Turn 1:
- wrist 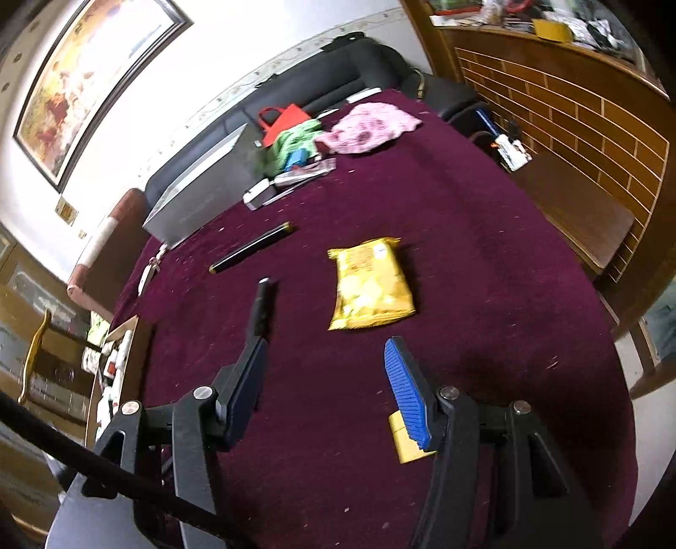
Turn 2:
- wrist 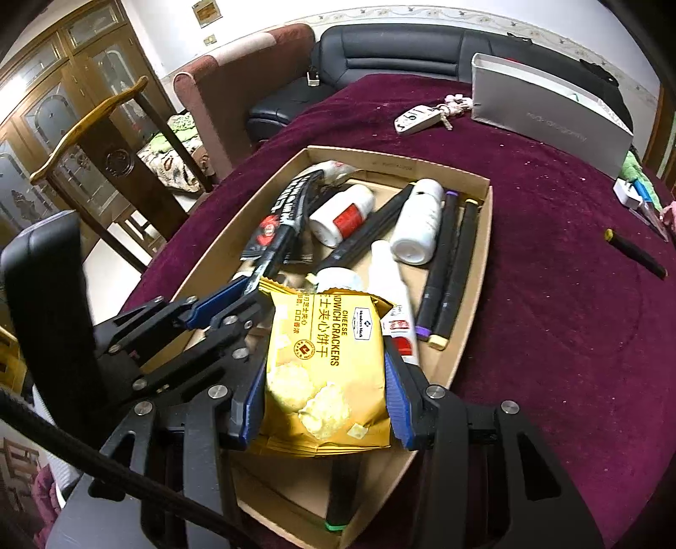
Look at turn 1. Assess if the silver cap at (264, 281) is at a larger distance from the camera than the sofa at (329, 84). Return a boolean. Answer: False
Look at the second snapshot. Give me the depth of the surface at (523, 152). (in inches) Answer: I'd estimate 9.8 inches.
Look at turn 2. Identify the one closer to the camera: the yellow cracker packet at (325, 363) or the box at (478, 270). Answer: The yellow cracker packet is in front.
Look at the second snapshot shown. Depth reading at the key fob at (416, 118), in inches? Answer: About 11.7 inches.
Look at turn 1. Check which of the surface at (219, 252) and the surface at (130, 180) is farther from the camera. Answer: The surface at (130, 180) is deeper.
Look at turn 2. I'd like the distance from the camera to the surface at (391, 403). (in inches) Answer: Maybe 3.3 inches.
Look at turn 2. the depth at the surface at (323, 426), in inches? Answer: It's roughly 3.4 inches from the lens.
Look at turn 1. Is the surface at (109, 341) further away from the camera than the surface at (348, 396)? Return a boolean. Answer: True
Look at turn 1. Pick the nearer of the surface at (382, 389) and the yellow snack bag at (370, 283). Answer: It looks like the surface at (382, 389) is nearer.
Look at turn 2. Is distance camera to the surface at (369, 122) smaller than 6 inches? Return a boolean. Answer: False
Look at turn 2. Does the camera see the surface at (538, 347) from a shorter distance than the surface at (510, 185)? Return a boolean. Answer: True
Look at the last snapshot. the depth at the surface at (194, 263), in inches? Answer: 9.8 inches, roughly.
